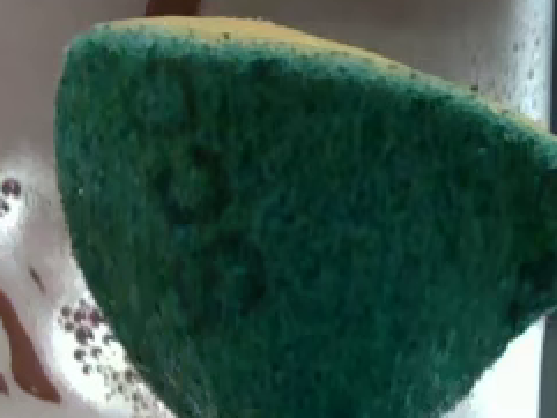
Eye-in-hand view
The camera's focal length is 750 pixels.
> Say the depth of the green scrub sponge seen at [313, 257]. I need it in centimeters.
7.1
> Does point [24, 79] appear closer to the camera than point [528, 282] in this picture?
no
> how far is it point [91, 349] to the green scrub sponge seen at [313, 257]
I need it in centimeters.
9.7
